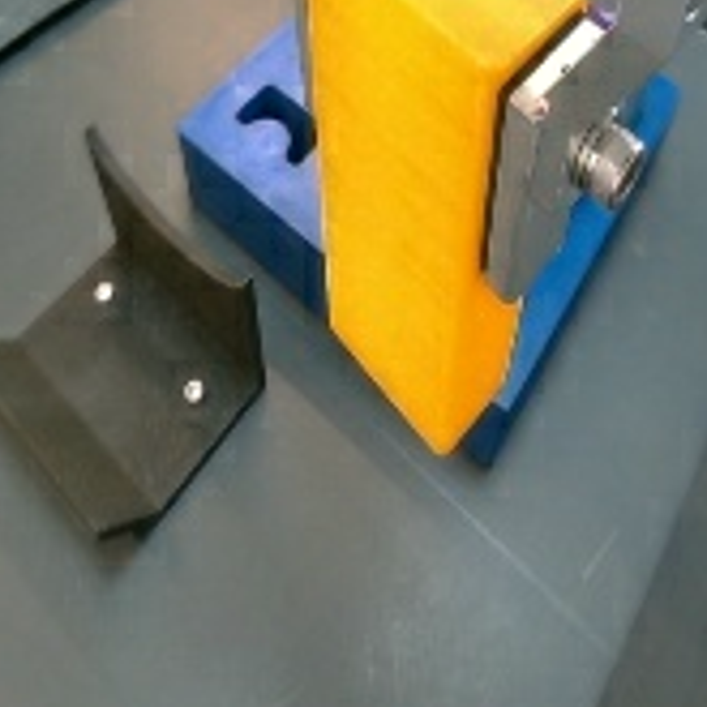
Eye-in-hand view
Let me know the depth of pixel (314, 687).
31.7 centimeters
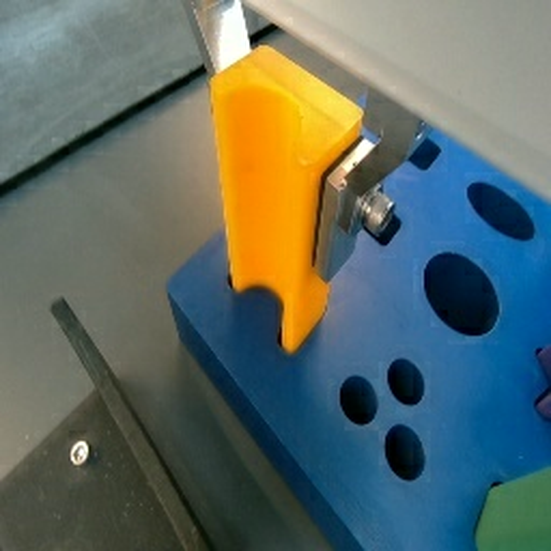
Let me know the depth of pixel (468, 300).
21.4 centimeters
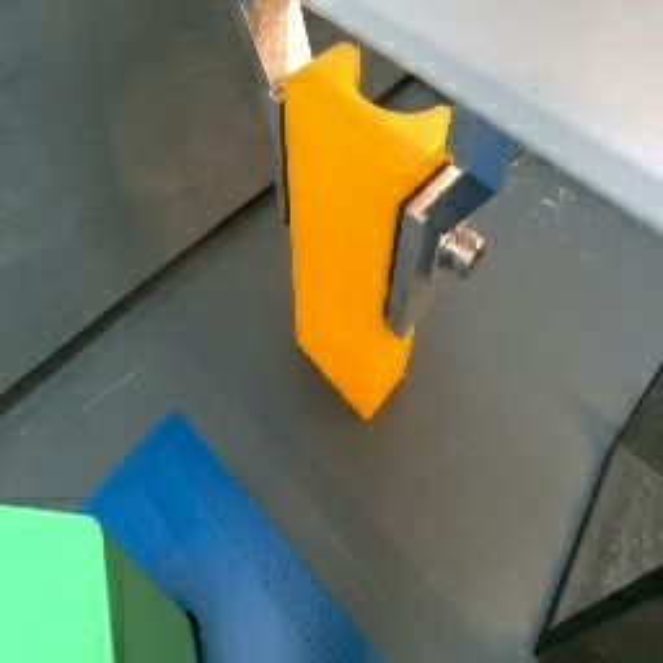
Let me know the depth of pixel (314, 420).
18.3 centimeters
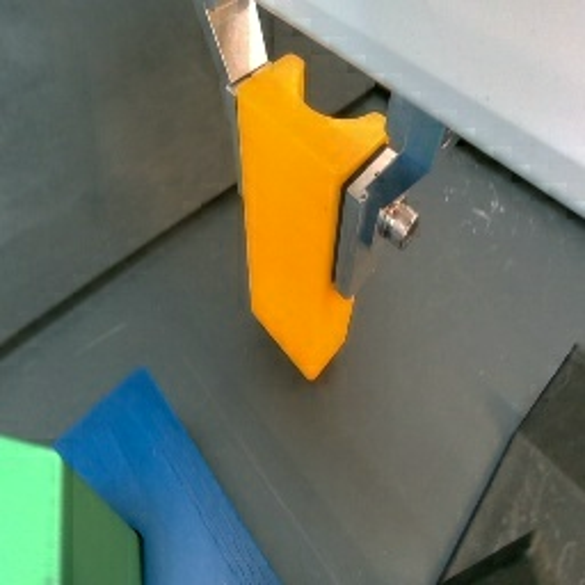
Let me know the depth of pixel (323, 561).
15.2 centimeters
